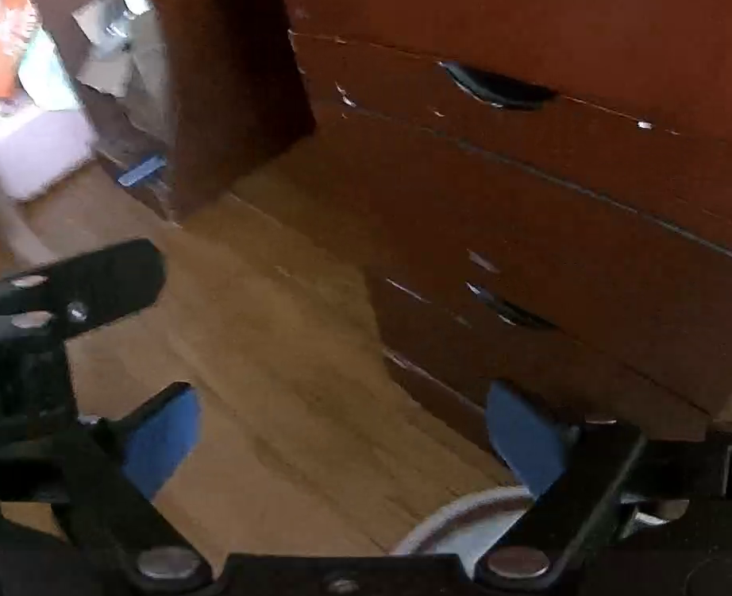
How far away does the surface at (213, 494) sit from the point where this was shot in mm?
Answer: approx. 683 mm
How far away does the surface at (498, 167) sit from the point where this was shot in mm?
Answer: approx. 409 mm
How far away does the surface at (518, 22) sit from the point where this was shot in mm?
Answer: approx. 316 mm
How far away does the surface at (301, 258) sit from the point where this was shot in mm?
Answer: approx. 922 mm
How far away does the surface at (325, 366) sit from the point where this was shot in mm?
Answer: approx. 779 mm
